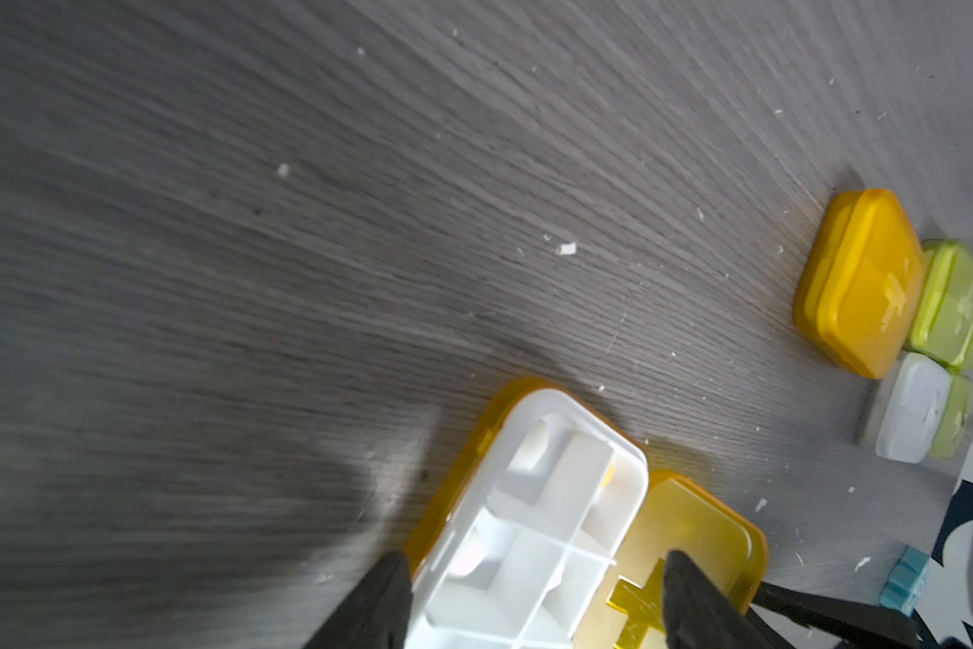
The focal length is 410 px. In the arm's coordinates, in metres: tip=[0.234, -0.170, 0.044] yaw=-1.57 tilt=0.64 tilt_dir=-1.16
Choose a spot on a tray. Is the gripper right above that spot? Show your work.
Tray: pixel (525, 550)
Spot straight below the gripper: (484, 530)
Gap right in the image ≈ 0.012 m
Gap up in the image ≈ -0.008 m
Image right, in the arm's axes = (cos(yaw), sin(yaw)) = (cos(-1.57), sin(-1.57)) = (0.001, -1.000)
Image up, in the arm's axes = (-sin(yaw), cos(yaw)) = (1.000, 0.001)
Move = gap right · image right + gap up · image up = 0.012 · (0.001, -1.000) + (-0.008) · (1.000, 0.001) = (-0.008, -0.012) m
Target = tip + move = (0.234, -0.170) + (-0.008, -0.012) = (0.226, -0.182) m
Distance to move = √((-0.008)² + (-0.012)²) = 0.014 m
Lined up (within 0.02 m)? 0.014 < 0.02, so yes
